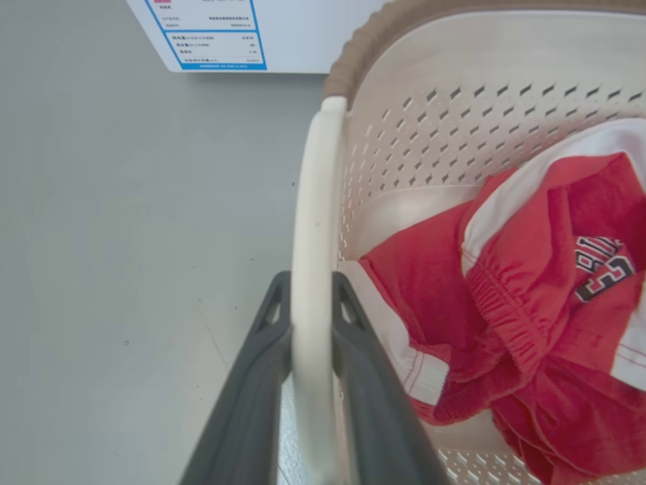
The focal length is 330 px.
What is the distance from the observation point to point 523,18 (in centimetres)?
12.6

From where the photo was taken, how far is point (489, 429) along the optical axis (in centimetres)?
20.5

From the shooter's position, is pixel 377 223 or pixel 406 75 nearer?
pixel 406 75

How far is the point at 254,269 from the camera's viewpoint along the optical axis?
0.808 ft

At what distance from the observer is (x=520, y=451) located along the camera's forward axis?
7.61 inches

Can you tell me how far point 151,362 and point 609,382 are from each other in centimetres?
27.7

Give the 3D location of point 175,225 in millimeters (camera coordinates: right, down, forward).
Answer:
(-116, -14, 255)

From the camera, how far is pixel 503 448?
202 mm

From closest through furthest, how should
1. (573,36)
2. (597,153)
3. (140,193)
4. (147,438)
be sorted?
(573,36) < (597,153) < (147,438) < (140,193)

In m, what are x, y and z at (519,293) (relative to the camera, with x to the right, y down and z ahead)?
(0.095, 0.024, 0.160)

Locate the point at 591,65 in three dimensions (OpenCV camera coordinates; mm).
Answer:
(122, -81, 144)

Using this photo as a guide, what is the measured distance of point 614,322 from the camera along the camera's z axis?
0.17 metres

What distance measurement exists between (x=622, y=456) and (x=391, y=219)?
17.5 cm

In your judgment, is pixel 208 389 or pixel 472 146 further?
pixel 208 389

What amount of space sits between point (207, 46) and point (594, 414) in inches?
12.96

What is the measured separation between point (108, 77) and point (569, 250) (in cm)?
37.6

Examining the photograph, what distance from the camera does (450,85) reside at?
153mm

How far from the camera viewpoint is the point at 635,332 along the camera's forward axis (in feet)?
0.53

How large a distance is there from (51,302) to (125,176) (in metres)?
0.11

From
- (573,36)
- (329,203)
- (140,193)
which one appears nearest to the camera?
(329,203)

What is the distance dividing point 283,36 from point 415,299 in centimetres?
19.7

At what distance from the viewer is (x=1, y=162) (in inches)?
10.74

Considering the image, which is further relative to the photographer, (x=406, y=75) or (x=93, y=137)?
(x=93, y=137)
